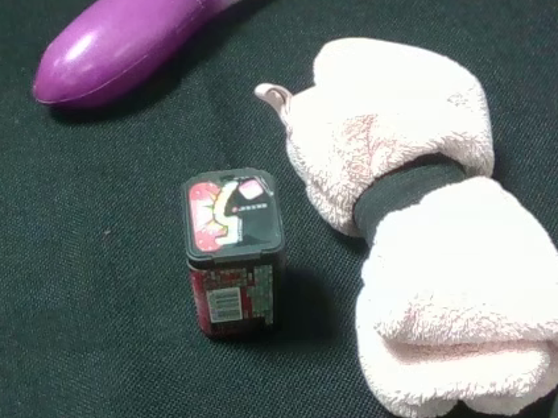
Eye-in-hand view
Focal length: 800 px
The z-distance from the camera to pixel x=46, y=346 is 39.0 centimeters.
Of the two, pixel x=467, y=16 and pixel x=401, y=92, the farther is pixel x=467, y=16.
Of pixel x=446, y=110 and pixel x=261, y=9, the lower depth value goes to pixel x=446, y=110.
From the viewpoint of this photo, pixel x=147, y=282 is 41.1 centimeters away.
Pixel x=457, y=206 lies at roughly 34.6 centimeters from the camera.
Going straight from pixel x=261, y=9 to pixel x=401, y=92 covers 17.3 centimeters.
